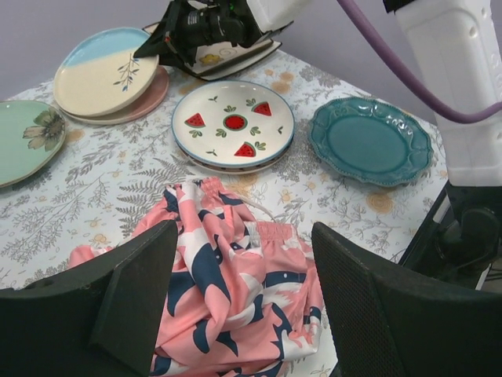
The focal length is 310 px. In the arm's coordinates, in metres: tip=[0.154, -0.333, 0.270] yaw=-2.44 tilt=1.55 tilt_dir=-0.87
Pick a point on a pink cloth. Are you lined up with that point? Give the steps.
Pink cloth: at (241, 316)
Going straight down, the gripper lands at: (231, 319)
Error right in the image ≈ 0.009 m
Error up in the image ≈ 0.004 m
Image right, in the arm's axes = (cos(yaw), sin(yaw)) = (cos(-2.44), sin(-2.44)) = (-0.764, -0.645)
Image up, in the arm's axes = (-sin(yaw), cos(yaw)) = (0.645, -0.764)
Move = error right × image right + error up × image up = 0.009 × (-0.764, -0.645) + 0.004 × (0.645, -0.764) = (-0.004, -0.009) m
Goal = tip + move = (0.154, -0.333) + (-0.004, -0.009) = (0.150, -0.342) m
Length of the move = √((-0.004)² + (-0.009)²) = 0.010 m
Lined up (within 0.02 m)? 0.010 < 0.02, so yes
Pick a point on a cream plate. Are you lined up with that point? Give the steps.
Cream plate: at (230, 123)
Going straight down, the gripper lands at: (231, 319)
Error right in the image ≈ -0.011 m
Error up in the image ≈ 0.339 m
Image right, in the arm's axes = (cos(yaw), sin(yaw)) = (cos(-2.44), sin(-2.44)) = (-0.764, -0.645)
Image up, in the arm's axes = (-sin(yaw), cos(yaw)) = (0.645, -0.764)
Move = error right × image right + error up × image up = -0.011 × (-0.764, -0.645) + 0.339 × (0.645, -0.764) = (0.227, -0.252) m
Goal = tip + move = (0.154, -0.333) + (0.227, -0.252) = (0.381, -0.585) m
Length of the move = √(0.227² + (-0.252)²) = 0.339 m
Lined up (within 0.02 m)? 0.339 ≥ 0.02, so no
